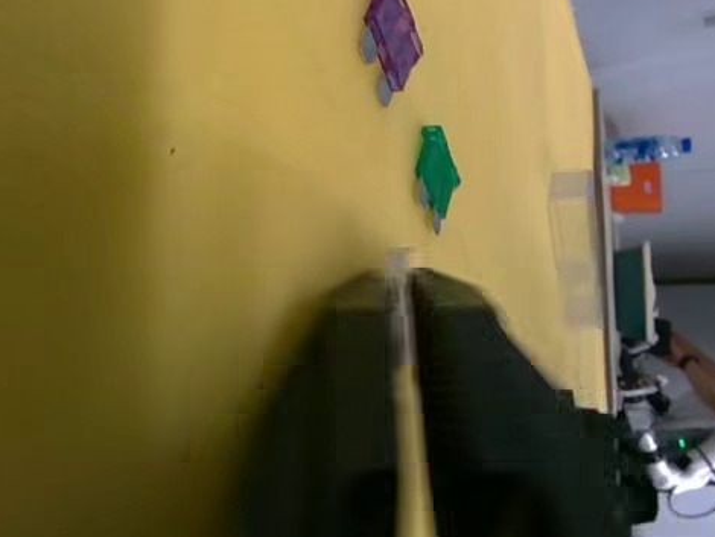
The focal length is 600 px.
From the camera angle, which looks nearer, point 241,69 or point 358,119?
point 241,69

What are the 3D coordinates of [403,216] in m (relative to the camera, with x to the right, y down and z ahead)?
(0.010, -0.011, 0.128)

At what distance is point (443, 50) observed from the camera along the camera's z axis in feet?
0.518

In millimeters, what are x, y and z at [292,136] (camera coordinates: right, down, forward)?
(-10, -19, 86)

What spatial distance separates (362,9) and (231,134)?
0.052 metres

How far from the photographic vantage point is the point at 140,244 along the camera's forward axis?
0.196 feet

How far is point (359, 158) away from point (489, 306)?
0.126 feet

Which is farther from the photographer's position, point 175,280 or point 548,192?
point 548,192

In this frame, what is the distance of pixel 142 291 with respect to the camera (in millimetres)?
60

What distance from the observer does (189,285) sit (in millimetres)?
66

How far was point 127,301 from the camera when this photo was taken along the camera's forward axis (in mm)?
58

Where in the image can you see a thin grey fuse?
(397, 277)

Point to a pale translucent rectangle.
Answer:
(568, 248)

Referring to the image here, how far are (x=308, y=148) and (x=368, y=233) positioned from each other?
0.084ft

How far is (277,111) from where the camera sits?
3.25 inches

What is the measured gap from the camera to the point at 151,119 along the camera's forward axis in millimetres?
61

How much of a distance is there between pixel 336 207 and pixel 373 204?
1.6 centimetres

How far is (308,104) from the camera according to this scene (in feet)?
0.297
